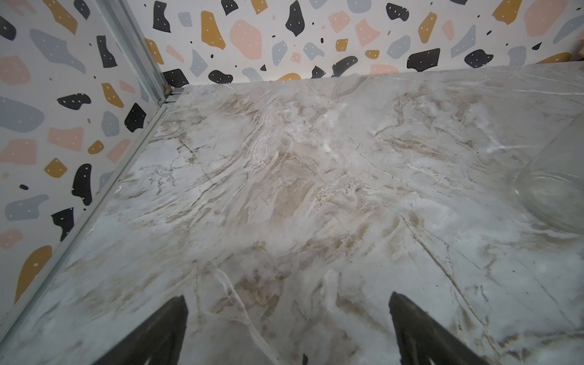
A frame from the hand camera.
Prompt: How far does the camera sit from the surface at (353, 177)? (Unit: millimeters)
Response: Roughly 231 millimeters from the viewpoint.

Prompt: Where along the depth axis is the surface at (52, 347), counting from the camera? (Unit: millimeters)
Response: 154 millimeters or so.

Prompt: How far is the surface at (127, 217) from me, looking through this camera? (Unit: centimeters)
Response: About 22.2 centimeters from the camera.

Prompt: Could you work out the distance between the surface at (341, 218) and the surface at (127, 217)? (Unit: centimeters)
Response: My estimate is 22.8 centimeters.

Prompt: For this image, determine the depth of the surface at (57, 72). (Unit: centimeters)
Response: The camera is 26.5 centimeters from the surface at (57, 72).

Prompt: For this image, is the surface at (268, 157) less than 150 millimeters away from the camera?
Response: Nope.

